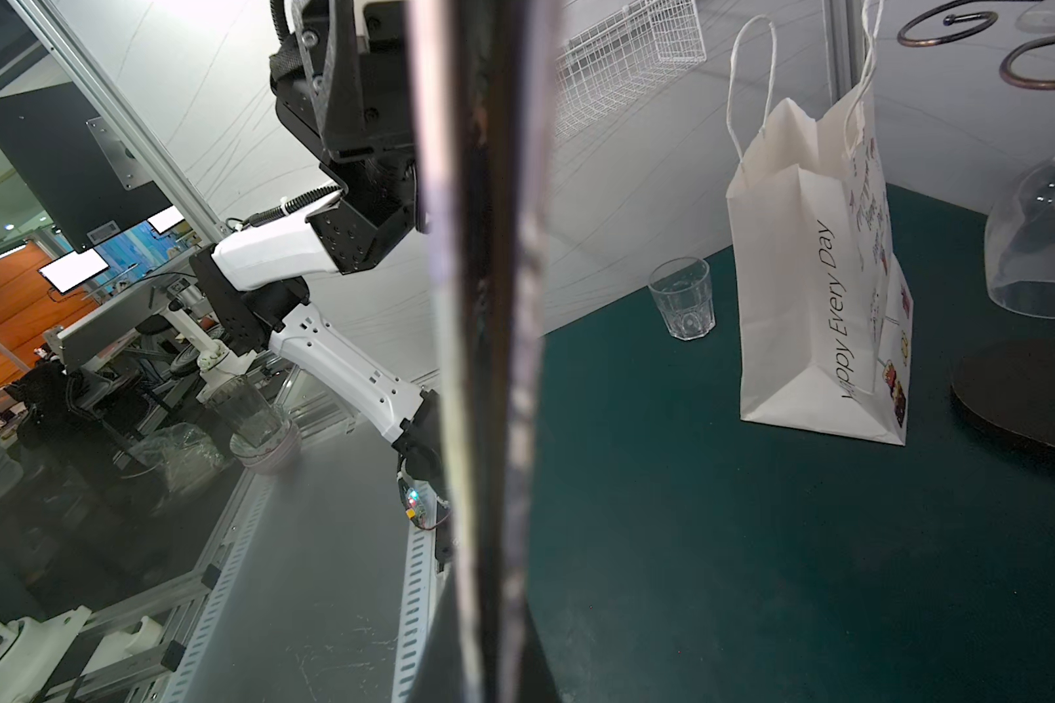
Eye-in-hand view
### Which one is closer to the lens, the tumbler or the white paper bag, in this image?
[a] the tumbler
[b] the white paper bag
[b] the white paper bag

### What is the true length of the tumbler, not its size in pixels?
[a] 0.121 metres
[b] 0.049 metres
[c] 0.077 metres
[a] 0.121 metres

